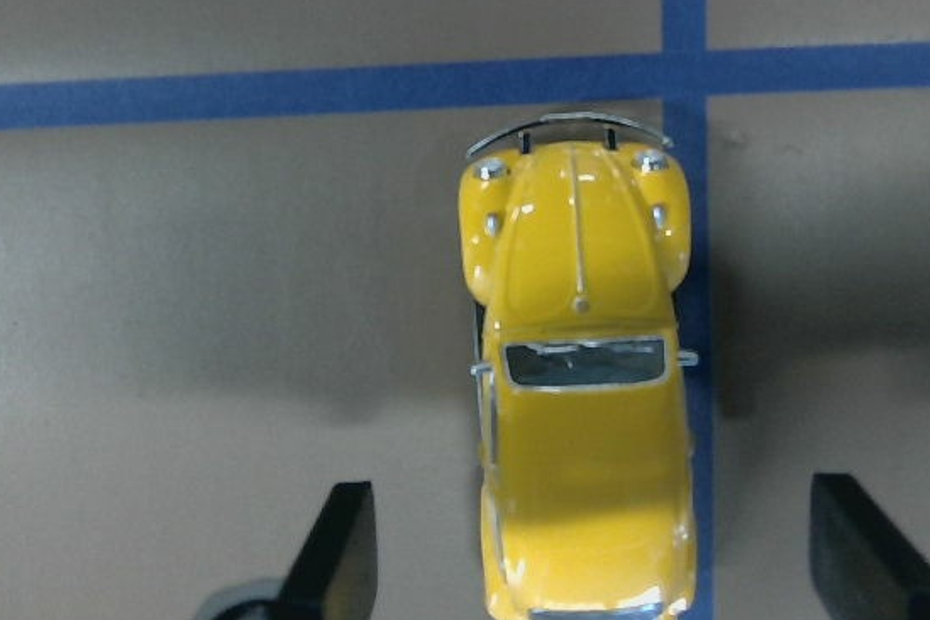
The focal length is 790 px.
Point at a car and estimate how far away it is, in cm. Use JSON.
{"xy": [573, 199], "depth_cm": 15.6}
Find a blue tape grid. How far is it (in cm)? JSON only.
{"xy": [681, 75], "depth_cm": 18.0}
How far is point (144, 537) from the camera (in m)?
0.194
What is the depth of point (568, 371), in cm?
14.9
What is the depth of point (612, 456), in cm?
14.8
